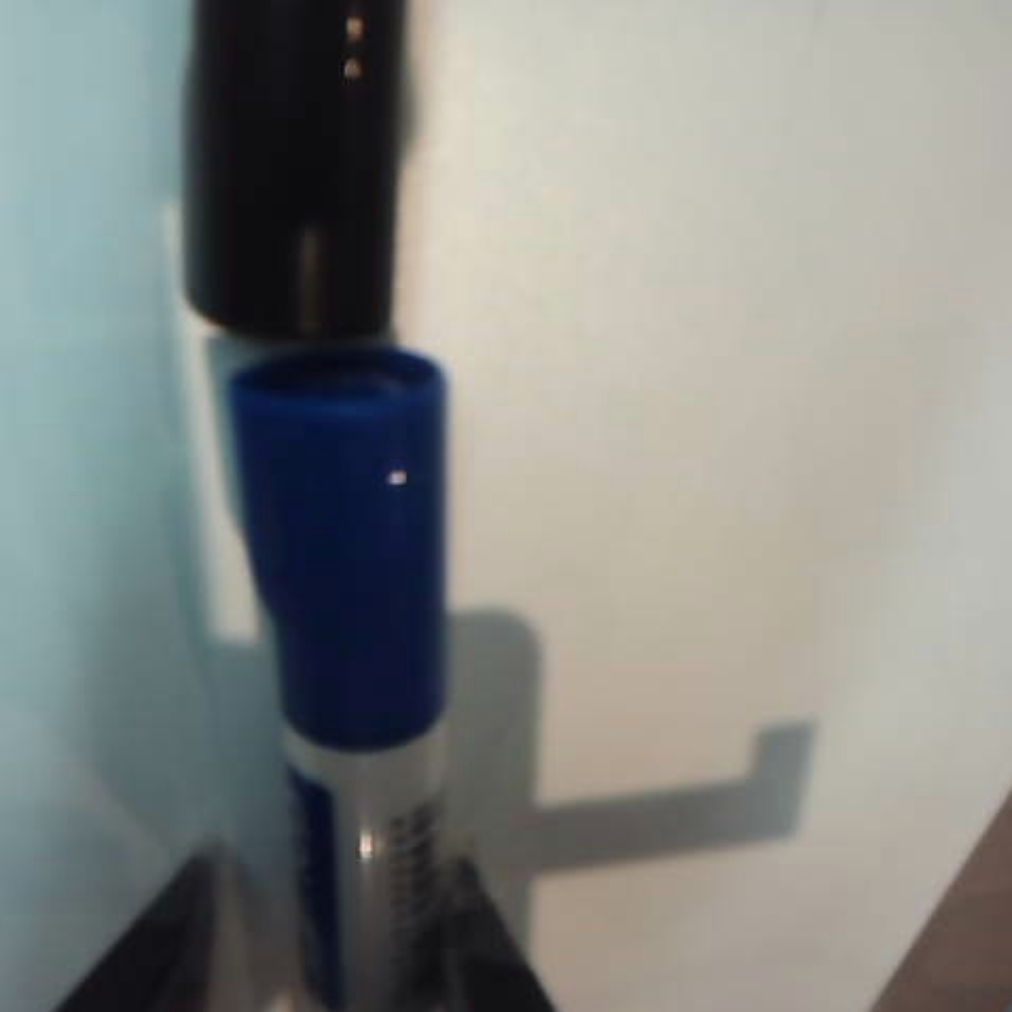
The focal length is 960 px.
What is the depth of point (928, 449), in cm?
10.5
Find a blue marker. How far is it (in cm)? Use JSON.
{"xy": [337, 428], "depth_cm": 7.3}
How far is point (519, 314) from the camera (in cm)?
9.0
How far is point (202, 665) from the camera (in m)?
0.098
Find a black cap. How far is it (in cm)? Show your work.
Pixel: (295, 79)
Edge pixels: (187, 162), (396, 171)
Size in the image = sqrt((396 - 187)^2 + (171 - 162)^2) = 209 px
Real size ≈ 1.6 cm
Distance from the camera = focal length * real size / size in the image = 960 * 1.6 / 209 = 7.3 cm
